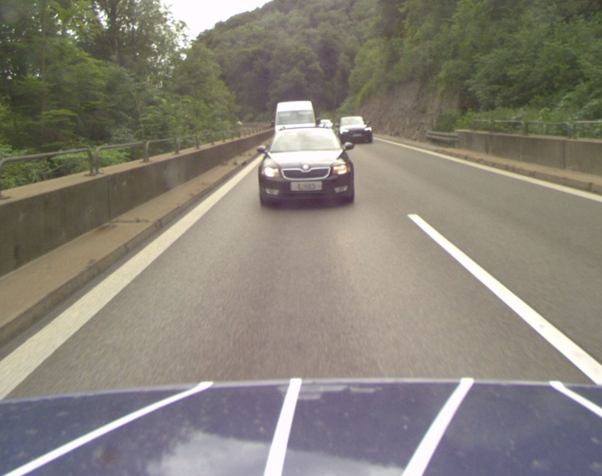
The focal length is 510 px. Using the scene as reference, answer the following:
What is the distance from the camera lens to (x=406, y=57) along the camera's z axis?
33.9 metres

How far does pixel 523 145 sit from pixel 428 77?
15772mm

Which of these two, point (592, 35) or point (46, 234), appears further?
point (592, 35)

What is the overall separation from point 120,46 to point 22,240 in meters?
41.1

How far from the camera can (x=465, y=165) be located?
51.5 ft

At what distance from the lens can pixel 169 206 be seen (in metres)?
9.68

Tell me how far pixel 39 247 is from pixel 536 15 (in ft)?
70.0

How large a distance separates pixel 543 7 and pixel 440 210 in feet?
61.8

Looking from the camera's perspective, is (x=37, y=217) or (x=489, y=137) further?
(x=489, y=137)

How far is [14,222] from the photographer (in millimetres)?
5191

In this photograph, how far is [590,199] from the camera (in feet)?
30.7

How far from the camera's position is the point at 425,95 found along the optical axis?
2903cm

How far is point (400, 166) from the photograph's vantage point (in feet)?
53.2

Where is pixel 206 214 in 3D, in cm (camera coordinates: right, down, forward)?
(-178, -47, 961)

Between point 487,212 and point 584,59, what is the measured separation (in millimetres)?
10674

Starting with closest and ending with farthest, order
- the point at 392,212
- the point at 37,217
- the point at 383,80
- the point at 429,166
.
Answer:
the point at 37,217 → the point at 392,212 → the point at 429,166 → the point at 383,80

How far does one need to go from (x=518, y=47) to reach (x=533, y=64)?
5.76 ft

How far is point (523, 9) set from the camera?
23057 mm

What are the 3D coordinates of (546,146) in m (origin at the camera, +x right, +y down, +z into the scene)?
(6.07, -2.26, 12.44)

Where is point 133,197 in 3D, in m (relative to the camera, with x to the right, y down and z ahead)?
(-2.88, -0.70, 8.71)

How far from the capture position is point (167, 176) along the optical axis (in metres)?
10.7

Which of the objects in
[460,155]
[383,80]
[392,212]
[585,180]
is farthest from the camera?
[383,80]

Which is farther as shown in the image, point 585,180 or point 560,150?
point 560,150
